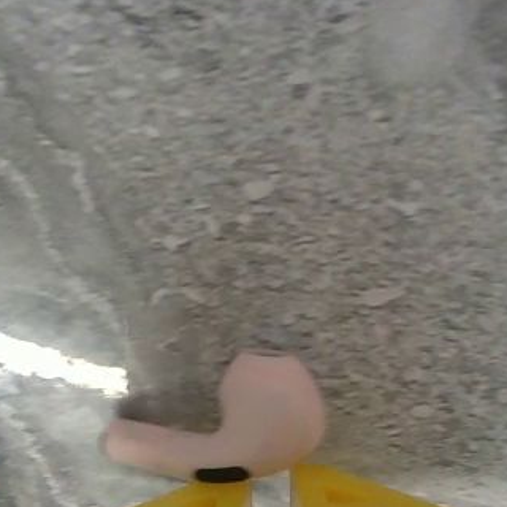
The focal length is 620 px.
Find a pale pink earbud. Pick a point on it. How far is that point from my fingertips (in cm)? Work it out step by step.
Where the fingertips would meet: at (270, 496), depth: about 9.3 cm
Pale pink earbud: at (270, 400), depth: about 9.0 cm
Forward = object depth - fingertip depth = 9.0 - 9.3 = -0.3 cm
Right of the fingertips: about 0.0 cm
Down from the fingertips: about -1.5 cm
Straight-line distance = sqrt(forward^2 + right^2 + down^2) = sqrt((-0.3)^2 + 0.0^2 + (-1.5)^2) = 1.5 cm
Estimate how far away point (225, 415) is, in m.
0.093
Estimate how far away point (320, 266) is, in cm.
8.5
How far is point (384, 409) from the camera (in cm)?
9.4
